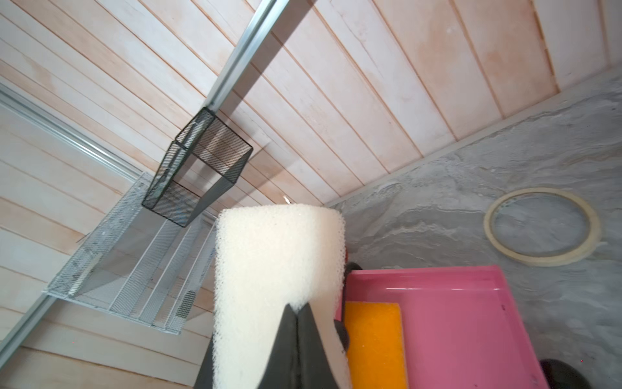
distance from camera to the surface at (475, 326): 8.3 in
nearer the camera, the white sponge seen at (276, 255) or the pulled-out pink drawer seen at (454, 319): the white sponge
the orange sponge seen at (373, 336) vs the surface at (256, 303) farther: the orange sponge seen at (373, 336)
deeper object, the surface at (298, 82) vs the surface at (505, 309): the surface at (298, 82)
